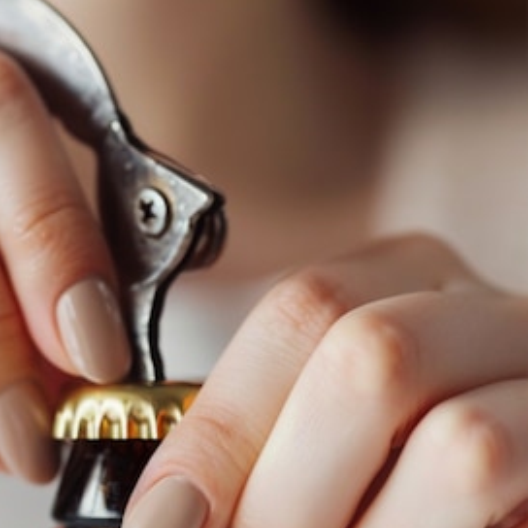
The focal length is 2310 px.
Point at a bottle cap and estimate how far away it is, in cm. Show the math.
Location: (123, 412)
Opposite edges: (53, 422), (193, 400)
Size in pixels = sqrt((193 - 53)^2 + (422 - 400)^2) = 142 px
Actual size ≈ 2.8 cm
Distance from the camera = focal length * actual size / size in pixels = 2310 * 2.8 / 142 = 45.5 cm
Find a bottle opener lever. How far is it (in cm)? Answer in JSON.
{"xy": [129, 171], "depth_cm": 48.8}
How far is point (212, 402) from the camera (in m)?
0.479
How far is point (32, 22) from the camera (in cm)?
51.7
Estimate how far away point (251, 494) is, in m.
0.484
